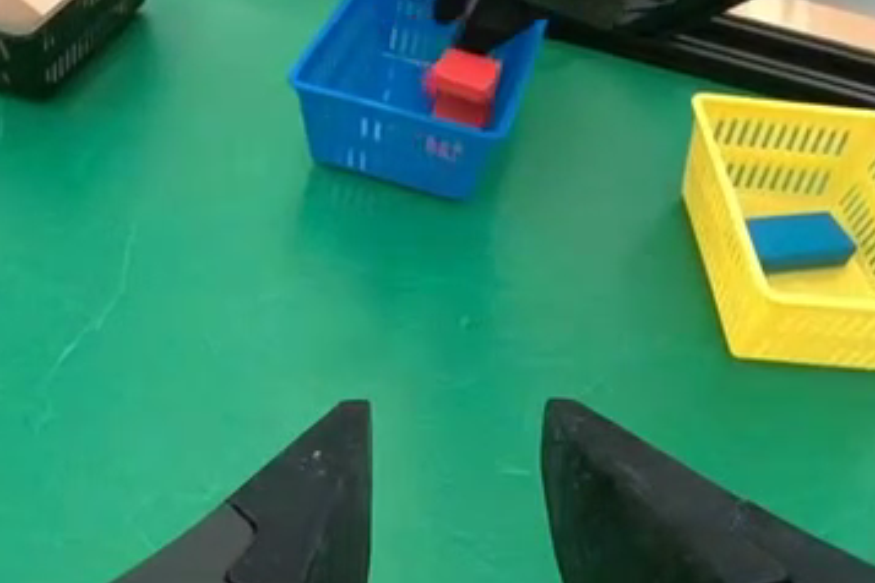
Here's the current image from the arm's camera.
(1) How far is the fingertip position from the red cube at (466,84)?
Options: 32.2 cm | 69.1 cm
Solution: 32.2 cm
